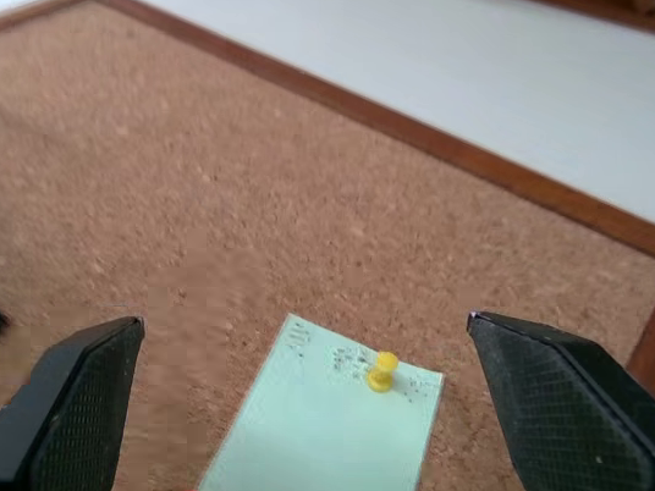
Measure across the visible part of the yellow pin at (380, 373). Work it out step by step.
Real span ~ 1.2 cm
Edges: (376, 391), (387, 352)
Span in the image = sqrt((387 - 376)**2 + (391 - 352)**2) = 41 px
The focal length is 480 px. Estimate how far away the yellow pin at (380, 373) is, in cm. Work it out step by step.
Depth = focal length * real span / span in the image = 480 * 1.2 / 41 = 14.0 cm
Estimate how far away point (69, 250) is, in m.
0.175
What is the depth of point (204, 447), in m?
0.131
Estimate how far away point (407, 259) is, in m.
0.174
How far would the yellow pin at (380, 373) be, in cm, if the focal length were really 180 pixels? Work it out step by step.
Depth = focal length * real span / span in the image = 180 * 1.2 / 41 = 5.3 cm
